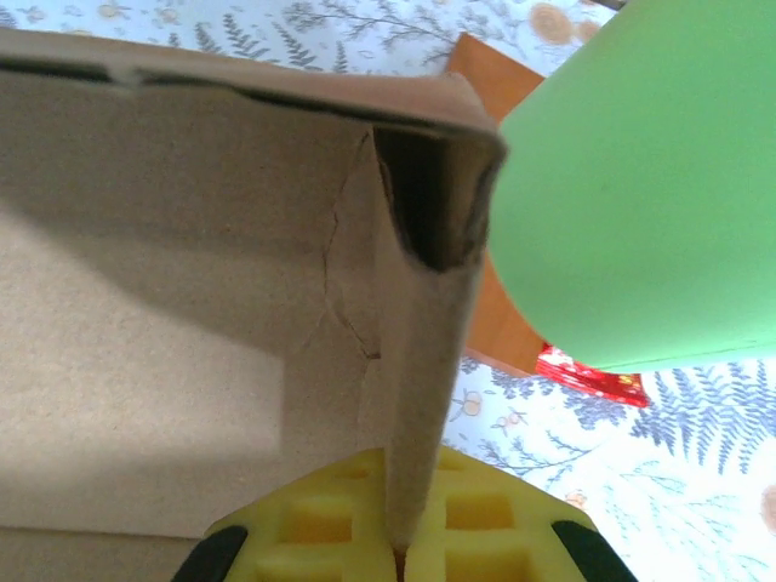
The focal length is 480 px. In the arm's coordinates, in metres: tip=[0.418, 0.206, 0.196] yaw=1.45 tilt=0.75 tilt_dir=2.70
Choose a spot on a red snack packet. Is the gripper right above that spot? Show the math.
Red snack packet: at (623, 388)
Spot straight below the gripper: (304, 440)
Offset right in the image ~ 0.207 m
Offset up in the image ~ 0.026 m
Image right, in the arm's axes = (cos(yaw), sin(yaw)) = (cos(1.45), sin(1.45)) = (0.121, 0.993)
Image up, in the arm's axes = (-sin(yaw), cos(yaw)) = (-0.993, 0.121)
Move = offset right * image right + offset up * image up = 0.207 * (0.121, 0.993) + 0.026 * (-0.993, 0.121) = (-0.001, 0.209) m
Target = tip + move = (0.418, 0.206) + (-0.001, 0.209) = (0.417, 0.415) m
Distance to move = sqrt((-0.001)**2 + 0.209**2) = 0.209 m
Lined up (within 0.02 m)? 0.209 >= 0.02, so no
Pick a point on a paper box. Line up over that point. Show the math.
Paper box: at (240, 241)
Spot straight below the gripper: (304, 440)
Offset right in the image ~ -0.032 m
Offset up in the image ~ 0.051 m
Image right, in the arm's axes = (cos(yaw), sin(yaw)) = (cos(1.45), sin(1.45)) = (0.121, 0.993)
Image up, in the arm's axes = (-sin(yaw), cos(yaw)) = (-0.993, 0.121)
Move = offset right * image right + offset up * image up = -0.032 * (0.121, 0.993) + 0.051 * (-0.993, 0.121) = (-0.055, -0.026) m
Target = tip + move = (0.418, 0.206) + (-0.055, -0.026) = (0.363, 0.180) m
Distance to move = sqrt((-0.055)**2 + (-0.026)**2) = 0.061 m
Lined up to begin with (within 0.02 m)? 0.061 >= 0.02, so no
